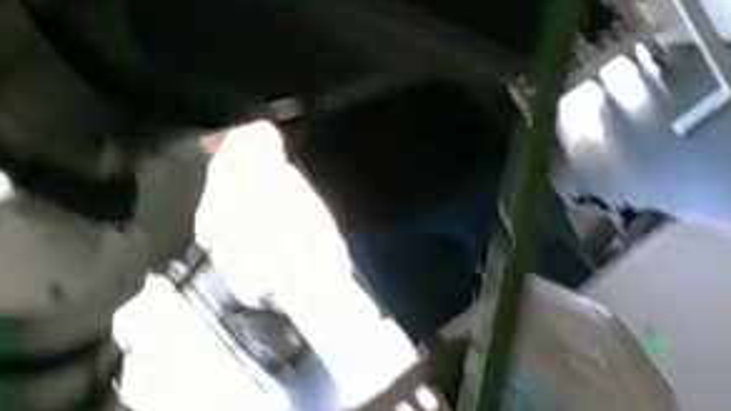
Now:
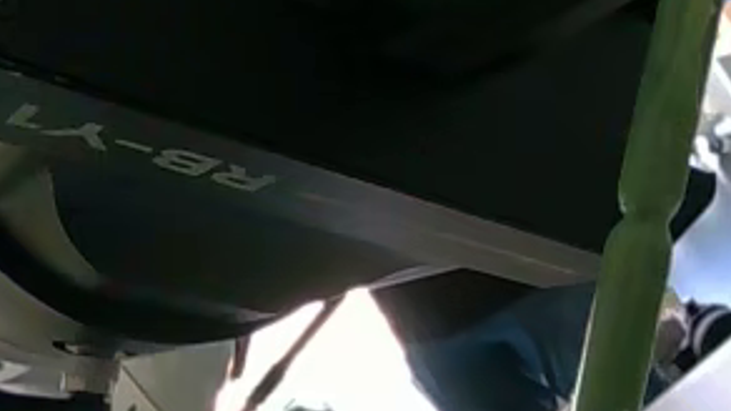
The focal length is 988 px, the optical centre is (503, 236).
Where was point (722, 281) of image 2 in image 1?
[657, 187]
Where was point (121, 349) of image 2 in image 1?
[149, 143]
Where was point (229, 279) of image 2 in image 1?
[238, 73]
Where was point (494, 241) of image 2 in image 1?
[441, 42]
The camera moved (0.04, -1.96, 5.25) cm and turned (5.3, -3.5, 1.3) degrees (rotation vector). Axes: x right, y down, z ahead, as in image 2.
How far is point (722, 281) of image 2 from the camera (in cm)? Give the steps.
Match in image 1: (657, 187)
Lens distortion: small
Corrected for the turn = (657, 187) rotated by (-5.3, 3.5, -1.3) degrees = (719, 274)
Parallax in y = 274 − 281 = -7 px, too small to triangulate
Depth ≈ 345.4 cm
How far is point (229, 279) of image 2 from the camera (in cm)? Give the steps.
Match in image 1: (238, 73)
Lens distortion: small
Corrected for the turn = (238, 73) rotated by (-5.3, 3.5, -1.3) degrees = (302, 173)
Parallax in y = 173 − 279 = -106 px
Pixels from centre = 173 − 236 = -63 px
Depth = (focal length × move down − pixels from centre × move ahead) ÷ parallax = (988 × (-1.96) − (-63) × 5.25) ÷ (-106) = (-1936.48 − (-330.75)) ÷ (-106) = -1605.73 ÷ (-106) = 15.1 cm
